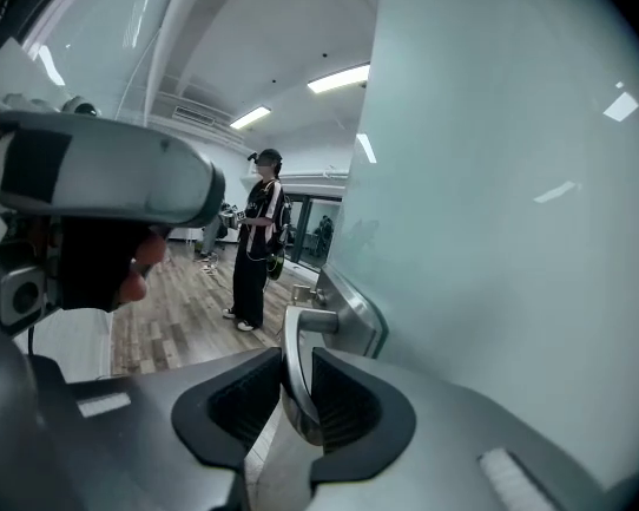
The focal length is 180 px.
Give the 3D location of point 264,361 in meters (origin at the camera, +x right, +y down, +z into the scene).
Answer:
(-0.027, 0.054, 0.079)

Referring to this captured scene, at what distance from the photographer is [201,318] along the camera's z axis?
4.171 feet

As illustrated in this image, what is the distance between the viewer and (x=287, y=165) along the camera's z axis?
11.460ft

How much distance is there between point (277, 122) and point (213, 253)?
295.6cm

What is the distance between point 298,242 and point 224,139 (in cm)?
287.8

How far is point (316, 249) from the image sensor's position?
369.4 centimetres

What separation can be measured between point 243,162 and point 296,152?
149.6cm

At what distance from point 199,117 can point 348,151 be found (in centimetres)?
301.0

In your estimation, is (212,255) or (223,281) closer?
(223,281)

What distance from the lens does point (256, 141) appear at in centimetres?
377.1

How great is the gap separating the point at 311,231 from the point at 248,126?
278.3 centimetres

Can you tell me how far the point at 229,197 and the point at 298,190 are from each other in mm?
1745

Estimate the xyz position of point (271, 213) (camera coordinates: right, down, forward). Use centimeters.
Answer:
(-33.4, -30.4, 121.2)

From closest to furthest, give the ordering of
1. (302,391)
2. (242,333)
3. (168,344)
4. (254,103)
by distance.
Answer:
(302,391)
(168,344)
(242,333)
(254,103)

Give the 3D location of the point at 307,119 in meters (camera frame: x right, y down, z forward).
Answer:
(-0.189, -2.616, 2.975)

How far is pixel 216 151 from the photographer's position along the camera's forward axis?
3328mm

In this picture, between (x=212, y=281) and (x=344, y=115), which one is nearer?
(x=212, y=281)

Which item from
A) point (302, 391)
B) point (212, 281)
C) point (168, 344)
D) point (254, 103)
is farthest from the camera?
point (254, 103)

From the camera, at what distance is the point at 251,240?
126.0 centimetres

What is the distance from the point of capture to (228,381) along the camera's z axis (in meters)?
0.058

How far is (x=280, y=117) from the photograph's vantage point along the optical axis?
297.3 cm

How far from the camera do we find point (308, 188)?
10.892ft
